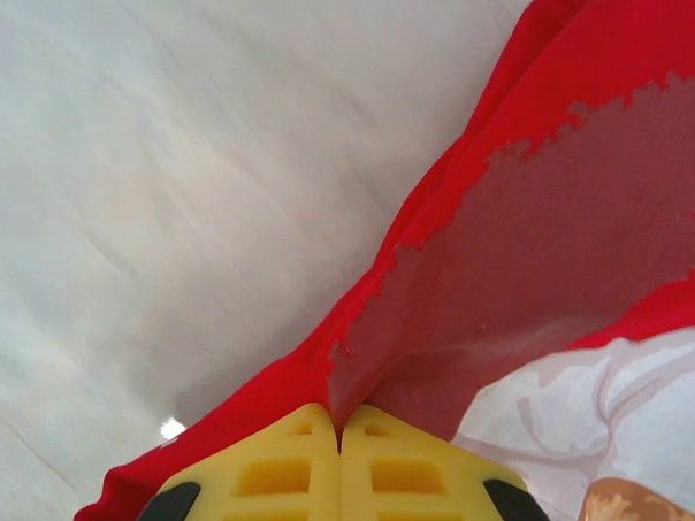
| the surface at (13, 46) to the surface at (188, 131) dist | 6.5 cm. |
| depth of the surface at (244, 362) | 15.2 cm. |
| the surface at (281, 139) distance from viewpoint | 14.1 cm. |
| depth diff the surface at (249, 127) - the surface at (334, 472) | 7.6 cm. |
| the surface at (27, 485) camera depth | 16.6 cm. |
| the surface at (13, 46) distance from viewpoint | 14.3 cm. |
| the surface at (188, 131) z distance from camera | 14.3 cm. |
